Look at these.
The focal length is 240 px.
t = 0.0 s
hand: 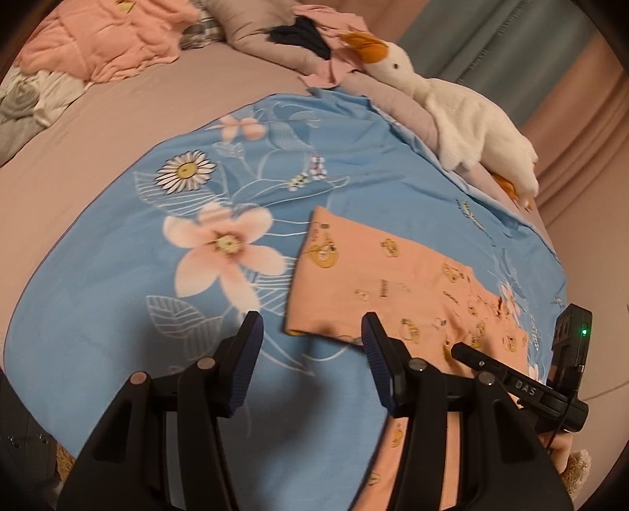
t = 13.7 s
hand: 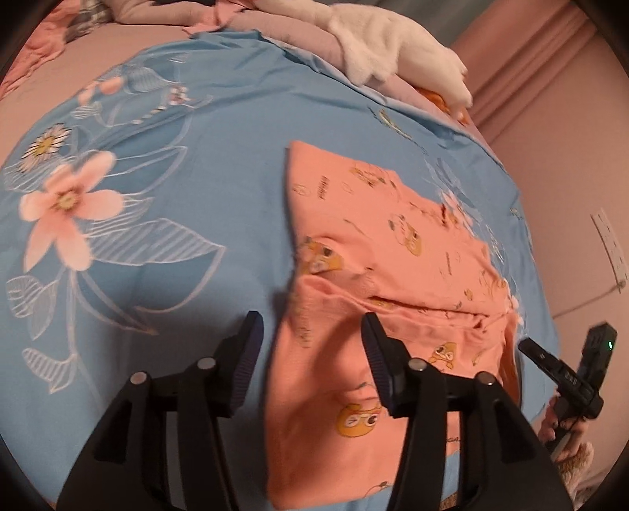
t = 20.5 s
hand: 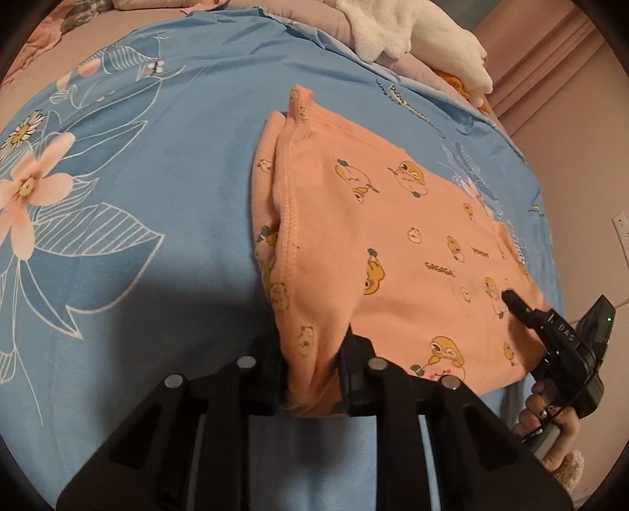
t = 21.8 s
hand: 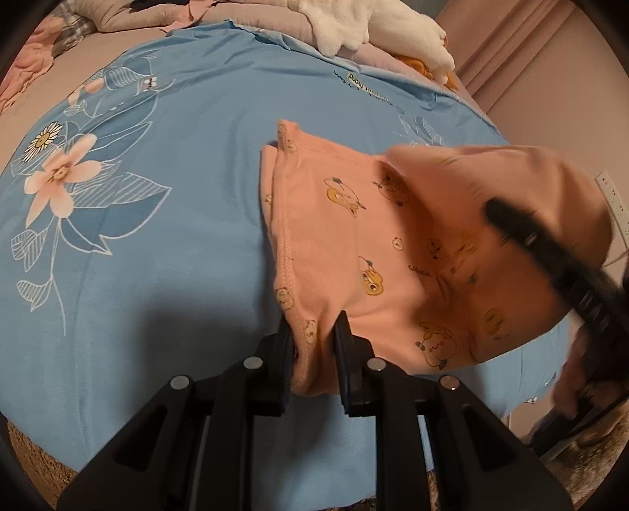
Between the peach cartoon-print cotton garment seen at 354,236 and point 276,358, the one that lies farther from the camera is the peach cartoon-print cotton garment seen at 354,236.
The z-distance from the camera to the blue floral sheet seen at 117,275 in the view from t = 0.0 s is 0.135 m.
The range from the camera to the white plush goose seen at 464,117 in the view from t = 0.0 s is 0.478 m.
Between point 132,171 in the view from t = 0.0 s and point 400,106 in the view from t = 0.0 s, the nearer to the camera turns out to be point 132,171 in the view from t = 0.0 s.
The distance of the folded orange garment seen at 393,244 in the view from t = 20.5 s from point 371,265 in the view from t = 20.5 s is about 0.029 m.
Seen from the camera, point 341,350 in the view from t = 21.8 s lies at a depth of 0.089 m.
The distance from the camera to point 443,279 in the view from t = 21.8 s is 0.174 m.
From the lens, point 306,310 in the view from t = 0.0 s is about 0.175 m away.
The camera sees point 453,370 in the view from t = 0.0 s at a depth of 0.211 m.
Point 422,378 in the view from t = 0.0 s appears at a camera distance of 0.068 m.
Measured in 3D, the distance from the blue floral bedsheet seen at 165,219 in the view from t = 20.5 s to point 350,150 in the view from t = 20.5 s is 0.149 m.
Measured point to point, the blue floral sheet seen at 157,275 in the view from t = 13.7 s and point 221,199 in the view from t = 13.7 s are 0.072 m apart.
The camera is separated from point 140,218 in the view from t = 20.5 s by 0.102 m.
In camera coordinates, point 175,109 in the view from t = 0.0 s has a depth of 0.251 m.
